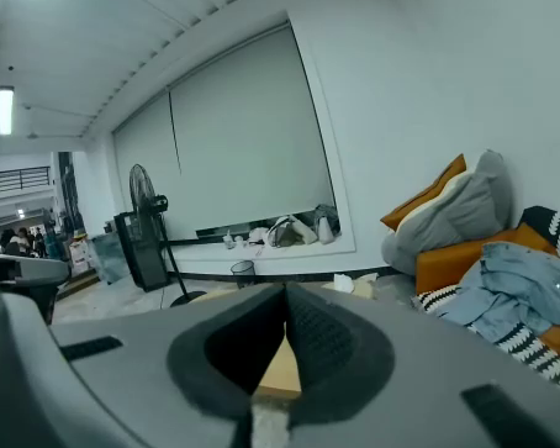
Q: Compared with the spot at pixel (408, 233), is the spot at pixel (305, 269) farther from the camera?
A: Yes
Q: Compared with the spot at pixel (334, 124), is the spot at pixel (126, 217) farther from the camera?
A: Yes
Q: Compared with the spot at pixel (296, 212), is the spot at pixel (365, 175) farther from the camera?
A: No
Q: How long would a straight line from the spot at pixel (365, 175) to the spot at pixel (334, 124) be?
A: About 46 centimeters
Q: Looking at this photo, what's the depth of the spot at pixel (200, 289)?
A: About 200 centimeters
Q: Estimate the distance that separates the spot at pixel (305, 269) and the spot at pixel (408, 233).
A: About 105 centimeters
